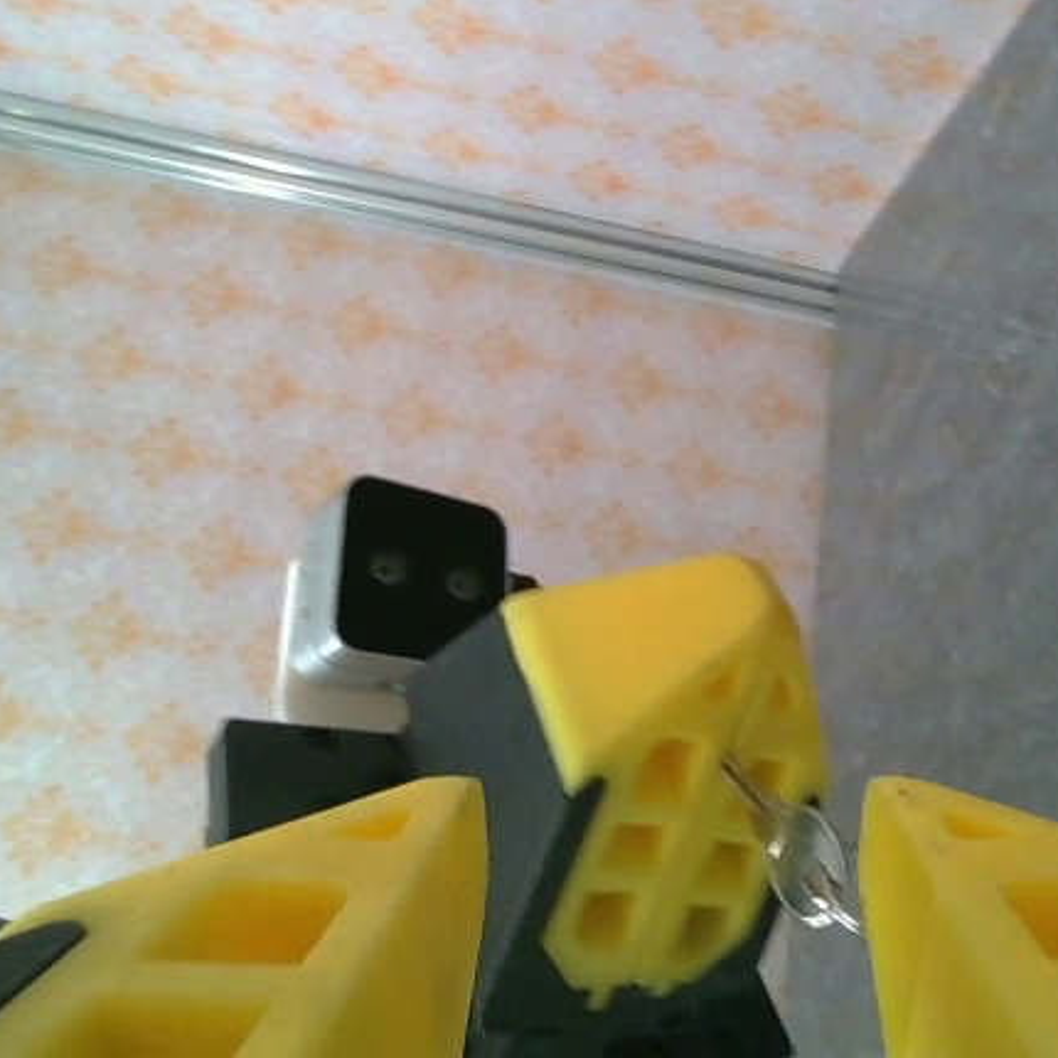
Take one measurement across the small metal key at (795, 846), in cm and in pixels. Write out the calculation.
Actual span ≈ 1.1 cm
Edge pixels: (768, 858), (832, 831)
Apparent span = √((832 - 768)² + (858 - 831)²) = 69 px
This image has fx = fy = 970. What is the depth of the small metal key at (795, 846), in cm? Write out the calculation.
Depth = focal length · actual span / apparent span = 970 · 1.1 / 69 = 15.5 cm
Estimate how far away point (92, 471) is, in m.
0.743
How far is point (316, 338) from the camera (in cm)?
81.0
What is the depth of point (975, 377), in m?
0.541
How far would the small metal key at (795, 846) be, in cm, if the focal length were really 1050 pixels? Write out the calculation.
Depth = focal length · actual span / apparent span = 1050 · 1.1 / 69 = 16.7 cm
